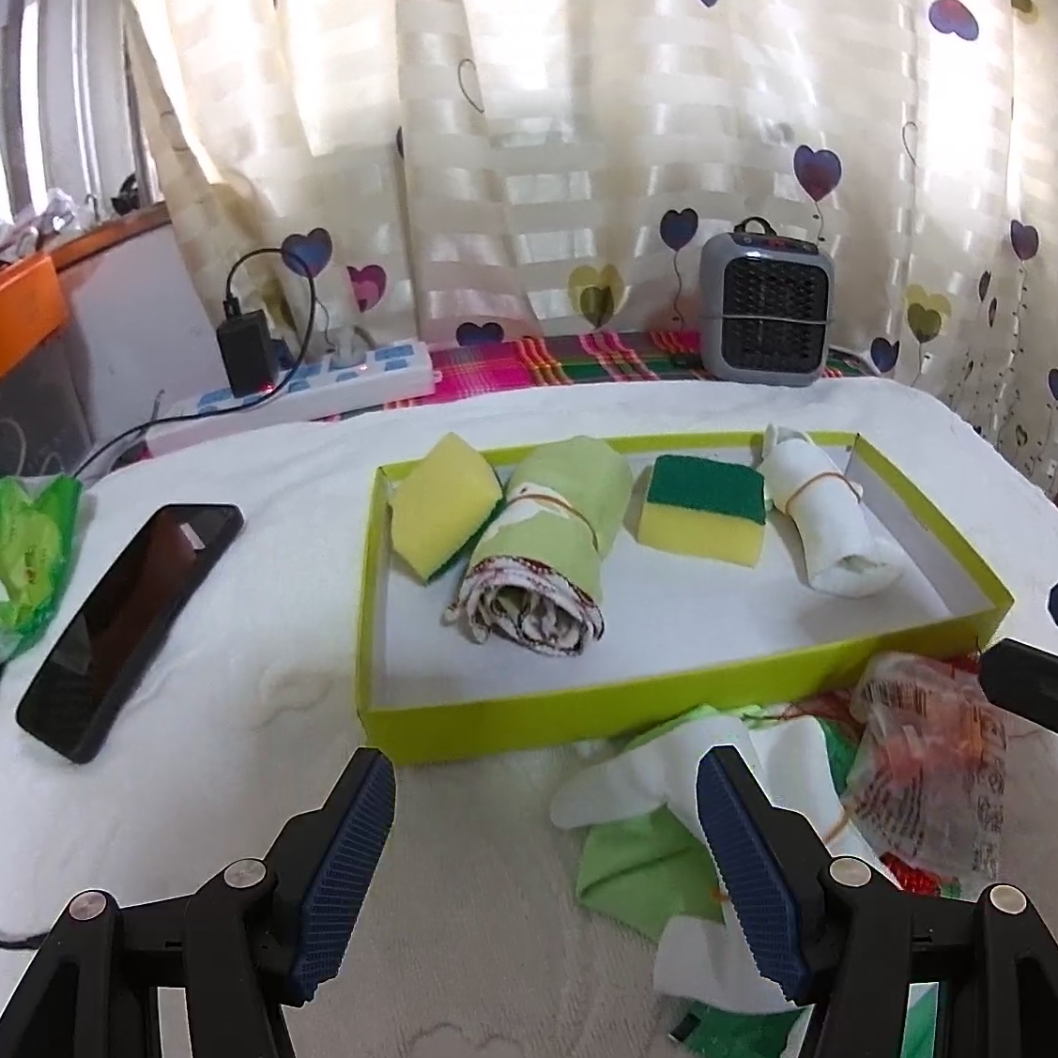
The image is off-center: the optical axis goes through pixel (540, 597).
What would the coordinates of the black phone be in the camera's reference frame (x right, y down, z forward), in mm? [-212, -3, 244]
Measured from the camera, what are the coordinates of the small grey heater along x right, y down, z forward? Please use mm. [184, -244, 404]
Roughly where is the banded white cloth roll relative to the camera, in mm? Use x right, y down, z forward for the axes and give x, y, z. [132, -37, 243]
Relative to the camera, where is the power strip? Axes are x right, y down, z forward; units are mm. [-177, -170, 416]
